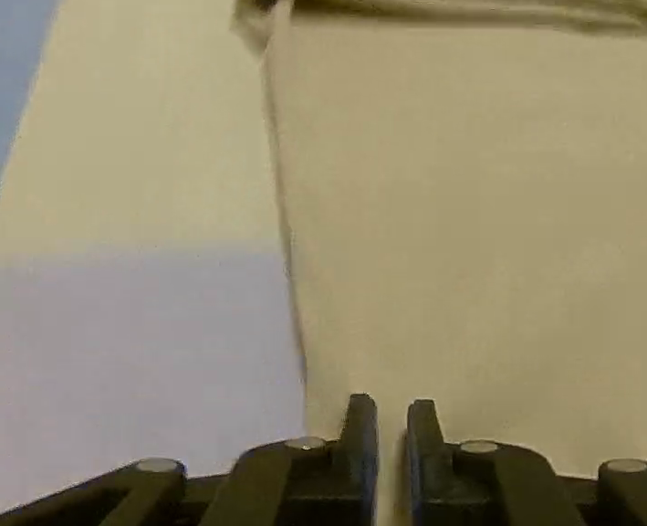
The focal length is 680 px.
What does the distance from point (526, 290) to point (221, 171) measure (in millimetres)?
100

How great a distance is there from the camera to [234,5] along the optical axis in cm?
26.6

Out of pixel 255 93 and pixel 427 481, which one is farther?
pixel 255 93

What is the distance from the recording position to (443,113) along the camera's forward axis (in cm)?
23.3

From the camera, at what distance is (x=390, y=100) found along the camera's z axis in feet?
0.773

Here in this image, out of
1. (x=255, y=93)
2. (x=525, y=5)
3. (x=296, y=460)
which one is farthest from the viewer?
(x=525, y=5)

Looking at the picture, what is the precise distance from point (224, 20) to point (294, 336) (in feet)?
0.485

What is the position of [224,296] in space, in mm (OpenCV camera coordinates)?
(-27, 9, 184)

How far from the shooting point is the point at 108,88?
9.14 inches

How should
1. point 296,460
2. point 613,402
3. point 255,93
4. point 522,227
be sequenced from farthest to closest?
1. point 255,93
2. point 522,227
3. point 613,402
4. point 296,460

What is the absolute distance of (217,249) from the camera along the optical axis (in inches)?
7.61

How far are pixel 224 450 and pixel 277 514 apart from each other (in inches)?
3.04

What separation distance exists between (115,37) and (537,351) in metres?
0.194

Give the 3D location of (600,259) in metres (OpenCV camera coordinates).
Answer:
(0.086, -0.001, 0.199)

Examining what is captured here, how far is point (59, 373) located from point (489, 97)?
0.174 m

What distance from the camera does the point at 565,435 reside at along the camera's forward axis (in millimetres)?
165

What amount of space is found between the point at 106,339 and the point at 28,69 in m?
0.126

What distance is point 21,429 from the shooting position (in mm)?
156

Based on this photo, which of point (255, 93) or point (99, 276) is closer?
point (99, 276)

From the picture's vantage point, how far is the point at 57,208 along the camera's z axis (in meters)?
0.198

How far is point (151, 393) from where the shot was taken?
165mm

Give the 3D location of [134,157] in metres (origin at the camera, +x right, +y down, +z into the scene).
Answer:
(-0.061, -0.034, 0.212)
